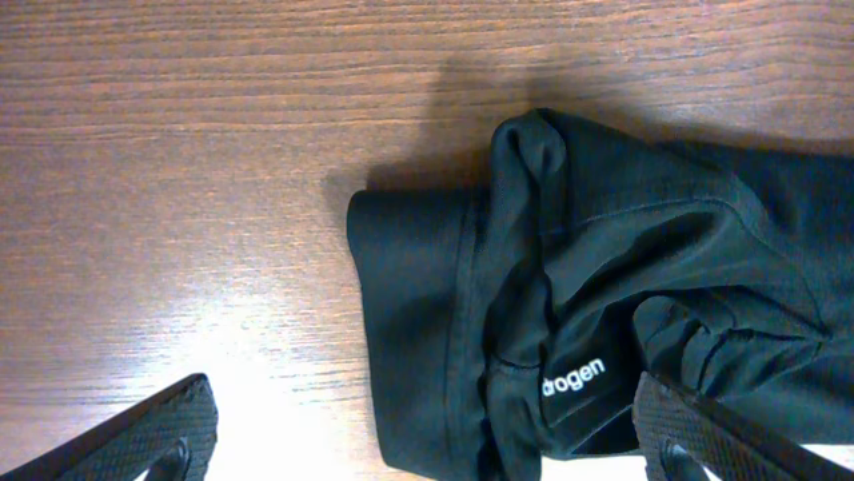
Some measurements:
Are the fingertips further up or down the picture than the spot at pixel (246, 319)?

down

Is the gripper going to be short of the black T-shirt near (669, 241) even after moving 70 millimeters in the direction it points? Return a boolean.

true

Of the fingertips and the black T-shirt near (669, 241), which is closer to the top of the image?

the black T-shirt near (669, 241)

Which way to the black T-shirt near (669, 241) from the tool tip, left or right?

right

